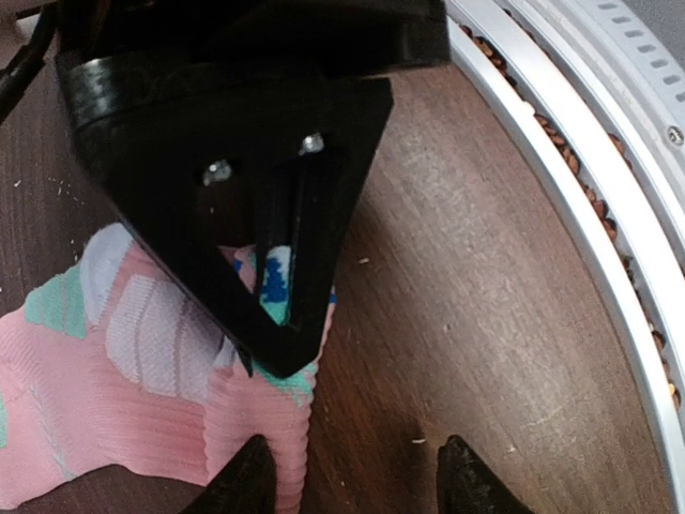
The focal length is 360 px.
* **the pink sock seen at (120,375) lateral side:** left
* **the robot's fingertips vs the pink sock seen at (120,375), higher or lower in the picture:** lower
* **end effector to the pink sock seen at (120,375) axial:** 2.1 centimetres
